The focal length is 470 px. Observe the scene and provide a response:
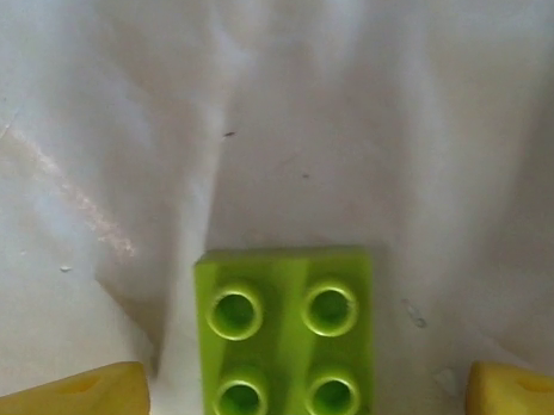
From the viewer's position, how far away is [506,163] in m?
0.087

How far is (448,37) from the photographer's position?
0.085m

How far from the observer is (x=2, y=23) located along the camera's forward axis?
8.9cm

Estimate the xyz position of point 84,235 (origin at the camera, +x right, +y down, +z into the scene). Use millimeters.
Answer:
(-37, 5, 94)

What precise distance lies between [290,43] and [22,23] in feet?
0.164

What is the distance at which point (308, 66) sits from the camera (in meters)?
0.087

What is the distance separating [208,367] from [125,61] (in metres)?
0.058

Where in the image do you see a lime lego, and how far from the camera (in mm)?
(288, 371), 82 mm

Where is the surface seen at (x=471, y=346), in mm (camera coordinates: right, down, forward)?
(39, 28, 92)

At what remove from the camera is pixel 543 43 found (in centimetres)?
8.4

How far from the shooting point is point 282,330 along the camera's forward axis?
0.082 m

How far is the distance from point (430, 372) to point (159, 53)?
8.2cm

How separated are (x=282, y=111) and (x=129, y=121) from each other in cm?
2.9

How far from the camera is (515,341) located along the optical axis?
0.091m

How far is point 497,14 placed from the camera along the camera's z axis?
84mm
